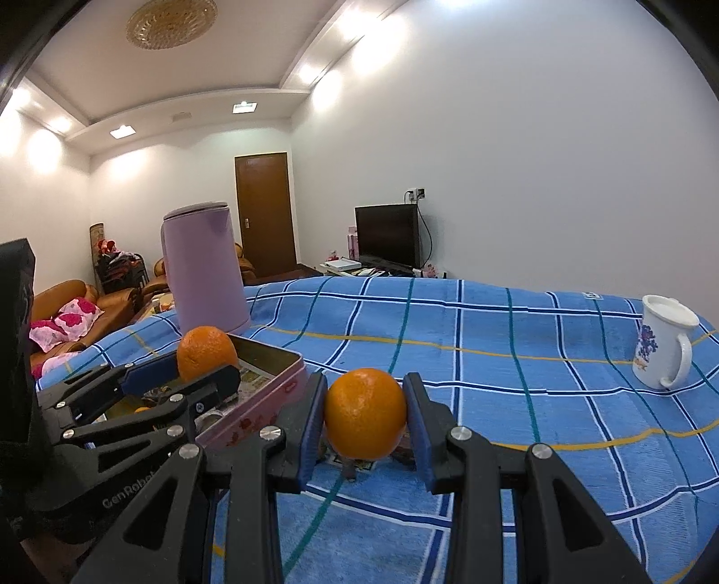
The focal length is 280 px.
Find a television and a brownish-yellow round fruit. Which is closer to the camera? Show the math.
Television: at (388, 230), depth ≈ 202.9 cm
Brownish-yellow round fruit: at (365, 406), depth ≈ 10.0 cm
Comparison: 10.0 < 202.9
Closer: brownish-yellow round fruit
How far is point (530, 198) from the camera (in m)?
1.13
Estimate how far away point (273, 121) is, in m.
3.71
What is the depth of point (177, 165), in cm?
314.6
